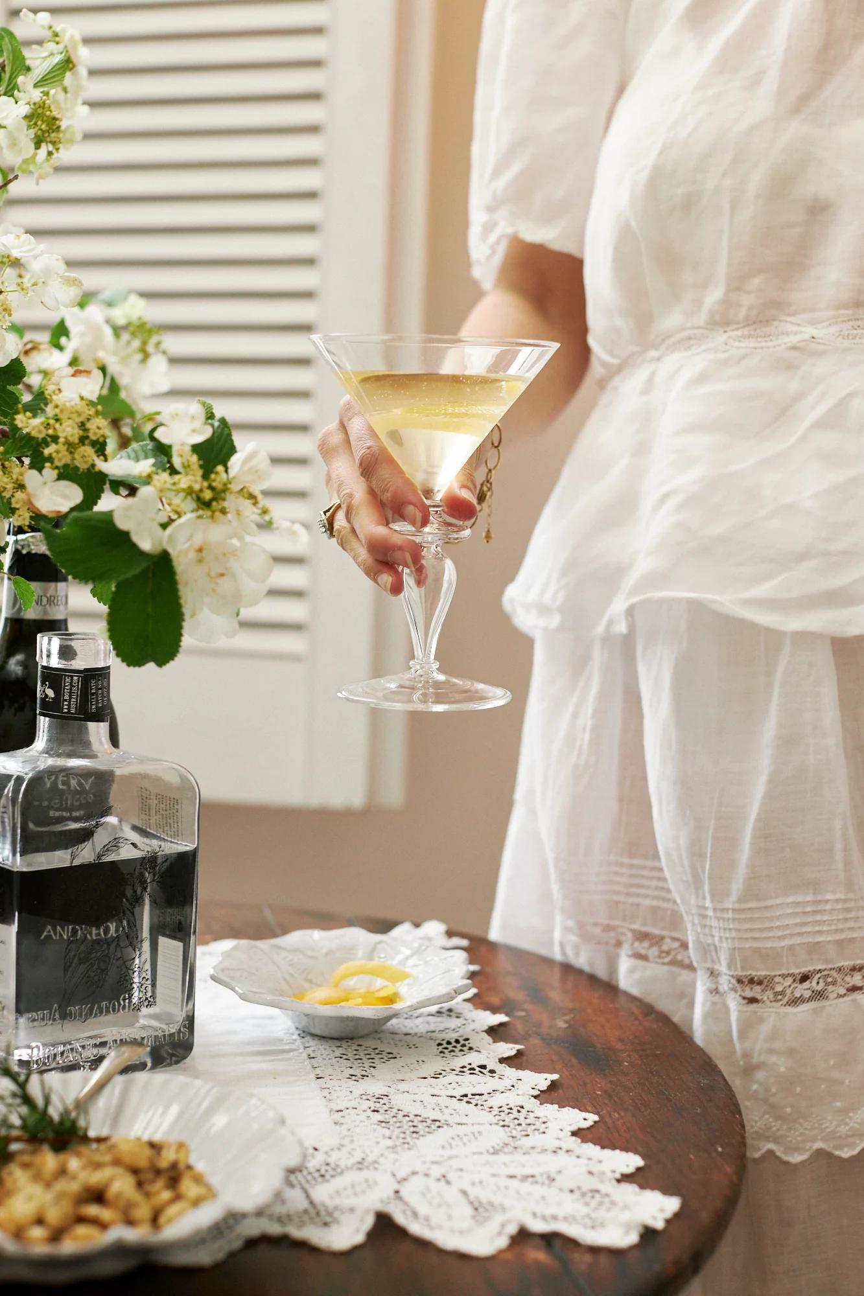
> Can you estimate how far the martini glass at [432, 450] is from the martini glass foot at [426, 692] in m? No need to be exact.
0.12 m
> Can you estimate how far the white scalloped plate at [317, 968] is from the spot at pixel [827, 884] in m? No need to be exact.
0.26 m
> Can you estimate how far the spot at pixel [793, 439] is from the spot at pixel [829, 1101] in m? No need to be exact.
0.33 m
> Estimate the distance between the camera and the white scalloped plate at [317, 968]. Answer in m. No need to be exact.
0.99 m
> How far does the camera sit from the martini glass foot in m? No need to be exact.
0.89 m
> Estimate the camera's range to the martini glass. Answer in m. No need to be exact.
0.92 m
